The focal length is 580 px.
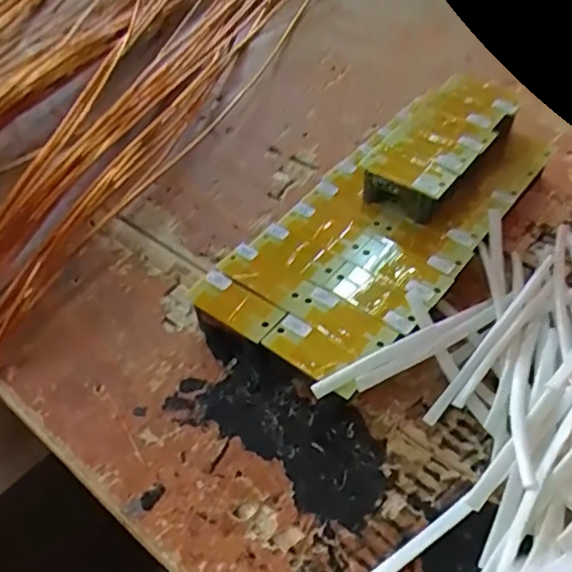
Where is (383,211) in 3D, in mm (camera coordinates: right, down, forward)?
(81, -62, 474)

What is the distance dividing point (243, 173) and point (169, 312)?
0.18 meters

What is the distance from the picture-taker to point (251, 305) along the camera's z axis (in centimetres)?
40.8

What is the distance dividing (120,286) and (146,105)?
245 millimetres

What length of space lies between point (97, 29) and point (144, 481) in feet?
2.31

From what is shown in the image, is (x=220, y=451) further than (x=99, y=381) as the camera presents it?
No

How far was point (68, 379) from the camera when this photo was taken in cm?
41.7

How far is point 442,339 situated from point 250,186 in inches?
9.77

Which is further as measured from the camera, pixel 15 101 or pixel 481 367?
pixel 15 101

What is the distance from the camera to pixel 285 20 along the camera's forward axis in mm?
799

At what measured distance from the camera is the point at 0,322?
44.6 centimetres

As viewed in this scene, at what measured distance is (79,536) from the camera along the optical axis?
0.77 metres

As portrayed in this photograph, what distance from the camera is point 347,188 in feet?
1.63

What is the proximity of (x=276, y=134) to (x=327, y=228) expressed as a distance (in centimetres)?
19.4

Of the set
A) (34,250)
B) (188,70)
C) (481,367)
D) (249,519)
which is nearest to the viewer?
(249,519)

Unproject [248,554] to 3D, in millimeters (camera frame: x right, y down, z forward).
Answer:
(-22, 155, 333)

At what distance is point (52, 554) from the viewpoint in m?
0.76

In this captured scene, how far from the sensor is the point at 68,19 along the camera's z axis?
88.9cm

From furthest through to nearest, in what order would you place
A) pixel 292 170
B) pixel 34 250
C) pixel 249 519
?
pixel 292 170 > pixel 34 250 > pixel 249 519

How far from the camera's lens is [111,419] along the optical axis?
39.8 cm

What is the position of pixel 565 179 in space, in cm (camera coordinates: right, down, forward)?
(26.1, -9.9, 54.0)

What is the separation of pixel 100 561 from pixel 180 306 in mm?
549
